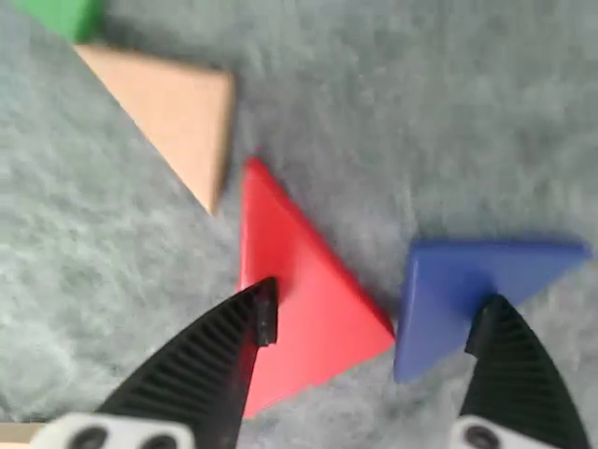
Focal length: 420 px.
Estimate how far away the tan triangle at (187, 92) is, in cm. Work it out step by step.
True span ≈ 2.2 cm
Endpoints: (141, 131), (215, 70)
Span in the image = √((215 − 141)² + (131 − 70)²) = 96 px
Distance = focal length × true span ÷ span in the image = 420 × 2.2 ÷ 96 = 9.6 cm
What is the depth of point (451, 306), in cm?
11.9
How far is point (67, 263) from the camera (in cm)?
12.8
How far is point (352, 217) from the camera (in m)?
0.116
